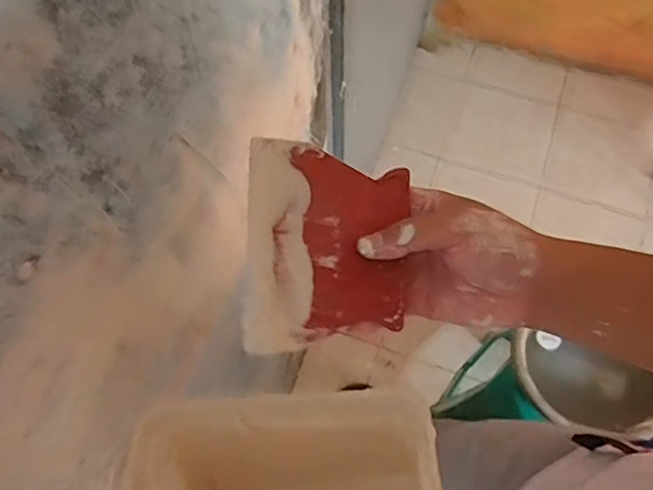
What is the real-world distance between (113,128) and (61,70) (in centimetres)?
6.7

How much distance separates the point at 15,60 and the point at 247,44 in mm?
285

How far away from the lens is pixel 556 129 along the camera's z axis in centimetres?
174.3

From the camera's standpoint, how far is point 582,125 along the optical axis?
1.735 meters

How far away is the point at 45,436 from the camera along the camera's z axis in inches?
16.53

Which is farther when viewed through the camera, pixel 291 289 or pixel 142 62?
pixel 142 62

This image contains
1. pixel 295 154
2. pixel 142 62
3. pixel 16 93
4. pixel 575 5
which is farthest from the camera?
pixel 575 5

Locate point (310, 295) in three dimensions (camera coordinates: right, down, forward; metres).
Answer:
(-0.010, 0.031, 0.348)

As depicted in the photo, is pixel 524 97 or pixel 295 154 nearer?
pixel 295 154

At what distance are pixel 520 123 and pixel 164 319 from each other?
1.473m

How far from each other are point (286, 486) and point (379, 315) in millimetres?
192

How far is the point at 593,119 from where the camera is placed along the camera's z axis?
1734mm

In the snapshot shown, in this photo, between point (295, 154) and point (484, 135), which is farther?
point (484, 135)

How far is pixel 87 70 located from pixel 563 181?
1.578 m

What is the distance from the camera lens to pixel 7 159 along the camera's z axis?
0.292 m

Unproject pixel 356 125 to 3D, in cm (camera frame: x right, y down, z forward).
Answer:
(8.7, -34.6, 165.5)

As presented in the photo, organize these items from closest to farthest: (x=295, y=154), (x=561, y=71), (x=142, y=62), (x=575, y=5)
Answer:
(x=295, y=154) → (x=142, y=62) → (x=575, y=5) → (x=561, y=71)

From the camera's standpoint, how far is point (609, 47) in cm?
171.3

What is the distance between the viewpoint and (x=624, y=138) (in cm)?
169.8

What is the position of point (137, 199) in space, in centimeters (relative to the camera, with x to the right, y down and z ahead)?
(-14.4, -3.5, 43.5)

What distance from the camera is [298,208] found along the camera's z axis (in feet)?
1.126

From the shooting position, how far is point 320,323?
0.351m

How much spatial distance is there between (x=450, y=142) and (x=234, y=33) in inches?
50.90
